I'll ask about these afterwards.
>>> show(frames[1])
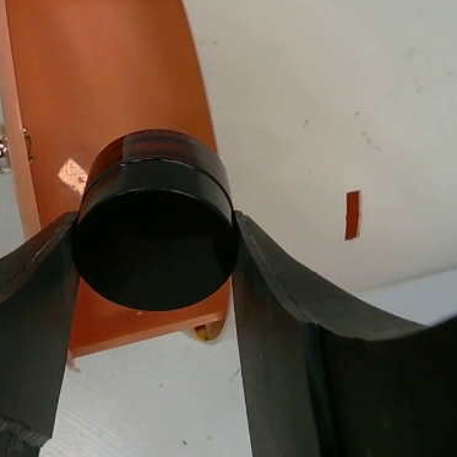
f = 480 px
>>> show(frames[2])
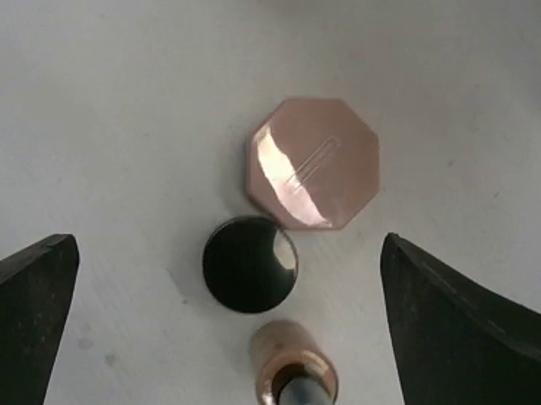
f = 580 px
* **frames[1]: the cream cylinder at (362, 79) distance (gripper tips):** 11 cm
